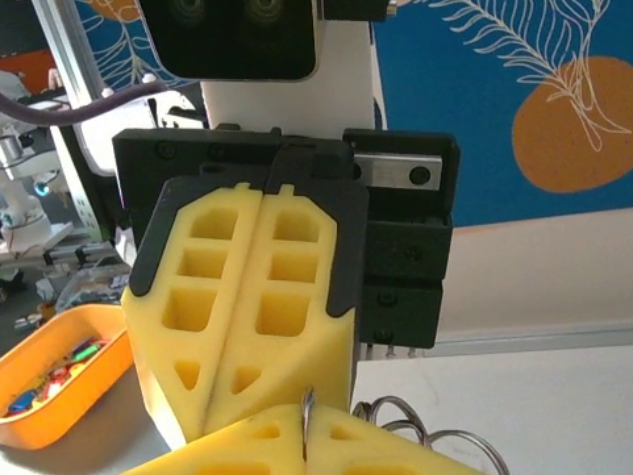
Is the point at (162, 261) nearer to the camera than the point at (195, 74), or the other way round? The point at (162, 261).
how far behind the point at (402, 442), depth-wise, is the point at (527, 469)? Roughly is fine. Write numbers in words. Four hundred fourteen millimetres.
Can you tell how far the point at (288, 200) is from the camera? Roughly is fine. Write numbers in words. One hundred twenty-seven millimetres.
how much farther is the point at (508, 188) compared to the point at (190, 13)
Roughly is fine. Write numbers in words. Five hundred thirty-one millimetres.
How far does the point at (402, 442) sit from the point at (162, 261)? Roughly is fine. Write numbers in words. Sixty-six millimetres.
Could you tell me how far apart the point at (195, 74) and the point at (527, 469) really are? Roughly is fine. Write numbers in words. Four hundred ninety-eight millimetres.
